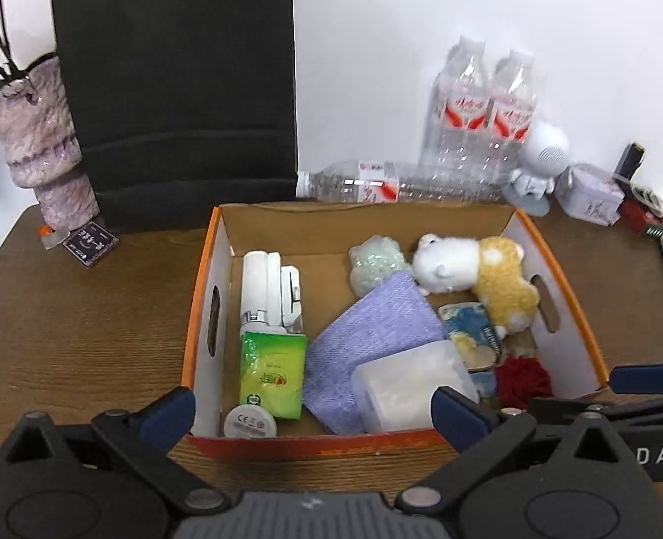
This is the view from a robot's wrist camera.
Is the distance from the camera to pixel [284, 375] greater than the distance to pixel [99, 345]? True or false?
false
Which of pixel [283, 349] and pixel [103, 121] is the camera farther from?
pixel [103, 121]
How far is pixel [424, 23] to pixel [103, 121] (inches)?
approx. 14.8 inches
